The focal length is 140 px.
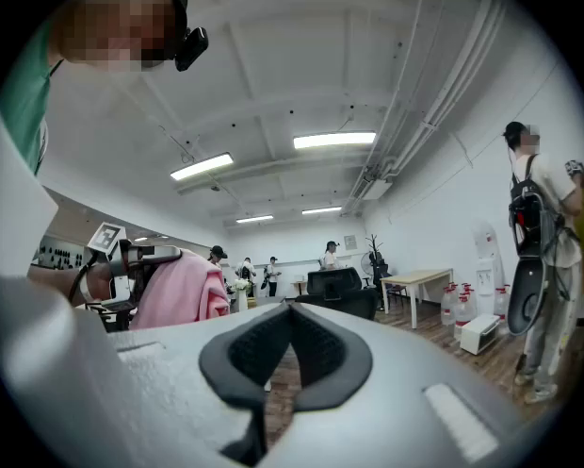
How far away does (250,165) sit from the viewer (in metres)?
3.14

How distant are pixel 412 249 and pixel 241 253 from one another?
592.1cm

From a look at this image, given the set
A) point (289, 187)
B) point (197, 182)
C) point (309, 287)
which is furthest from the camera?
point (289, 187)

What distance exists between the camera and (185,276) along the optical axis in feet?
0.74

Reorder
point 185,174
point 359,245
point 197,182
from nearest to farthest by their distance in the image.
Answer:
point 185,174
point 197,182
point 359,245

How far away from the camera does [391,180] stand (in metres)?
3.02

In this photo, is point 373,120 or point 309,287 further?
point 373,120

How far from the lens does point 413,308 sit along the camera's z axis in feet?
5.36

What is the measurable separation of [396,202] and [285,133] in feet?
10.67

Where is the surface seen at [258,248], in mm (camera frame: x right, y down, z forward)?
(-1399, 613, 5836)

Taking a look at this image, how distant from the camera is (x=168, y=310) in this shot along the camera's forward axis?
0.19 m

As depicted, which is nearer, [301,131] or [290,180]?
[301,131]

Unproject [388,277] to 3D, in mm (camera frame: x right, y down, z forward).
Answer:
(2025, 919, 2588)

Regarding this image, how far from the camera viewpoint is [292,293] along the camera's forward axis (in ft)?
17.30

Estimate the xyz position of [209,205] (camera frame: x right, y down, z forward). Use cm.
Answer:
(-298.1, -104.1, 466.9)

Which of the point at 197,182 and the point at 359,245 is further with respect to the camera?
the point at 359,245

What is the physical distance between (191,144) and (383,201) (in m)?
5.30

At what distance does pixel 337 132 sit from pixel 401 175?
7.719 ft

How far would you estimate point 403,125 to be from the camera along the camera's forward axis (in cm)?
200.8

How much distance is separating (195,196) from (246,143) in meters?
2.64

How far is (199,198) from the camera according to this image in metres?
4.17

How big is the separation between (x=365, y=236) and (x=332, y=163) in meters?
3.60

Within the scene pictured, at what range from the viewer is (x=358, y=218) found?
5709 mm
